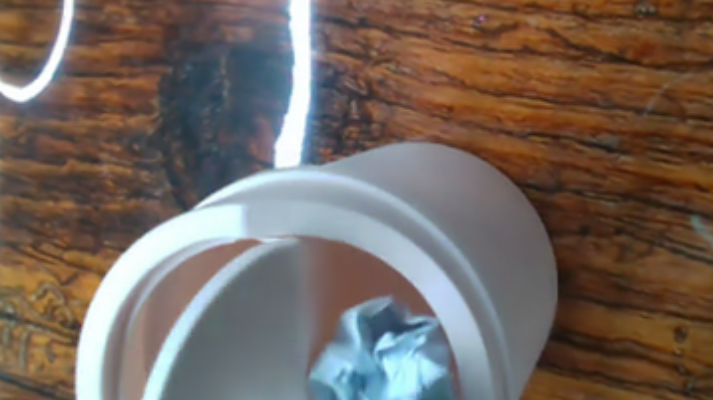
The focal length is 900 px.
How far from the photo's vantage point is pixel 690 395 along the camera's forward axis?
389mm

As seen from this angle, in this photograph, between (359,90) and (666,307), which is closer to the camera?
(666,307)

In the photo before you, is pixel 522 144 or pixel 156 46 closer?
pixel 522 144

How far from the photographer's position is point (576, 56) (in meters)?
0.38

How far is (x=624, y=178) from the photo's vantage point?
384 millimetres

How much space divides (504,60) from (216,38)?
14.4 cm

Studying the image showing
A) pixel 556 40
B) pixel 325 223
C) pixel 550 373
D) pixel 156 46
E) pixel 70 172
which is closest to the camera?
pixel 325 223

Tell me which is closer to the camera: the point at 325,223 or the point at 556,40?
the point at 325,223

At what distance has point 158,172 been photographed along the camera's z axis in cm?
46.9

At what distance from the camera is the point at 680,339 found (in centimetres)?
38.7

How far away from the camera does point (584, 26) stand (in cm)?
37.9

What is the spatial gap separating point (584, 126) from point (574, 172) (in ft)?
0.07

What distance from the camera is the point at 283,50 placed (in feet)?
1.41

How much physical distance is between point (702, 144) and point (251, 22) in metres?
0.21

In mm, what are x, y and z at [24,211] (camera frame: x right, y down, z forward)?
(-179, 6, 504)

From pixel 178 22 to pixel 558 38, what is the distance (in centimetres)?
18.8

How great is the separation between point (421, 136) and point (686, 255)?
12.9cm

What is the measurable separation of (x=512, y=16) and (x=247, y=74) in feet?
0.44

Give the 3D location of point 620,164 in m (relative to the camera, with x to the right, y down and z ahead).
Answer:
(0.115, -0.016, 0.384)

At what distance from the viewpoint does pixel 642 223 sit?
0.39m

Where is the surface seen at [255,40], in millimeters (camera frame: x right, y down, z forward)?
(-48, -77, 435)

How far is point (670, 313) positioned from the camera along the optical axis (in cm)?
38.7

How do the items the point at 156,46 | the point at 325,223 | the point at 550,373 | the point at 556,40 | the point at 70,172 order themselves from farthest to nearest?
the point at 70,172
the point at 156,46
the point at 550,373
the point at 556,40
the point at 325,223
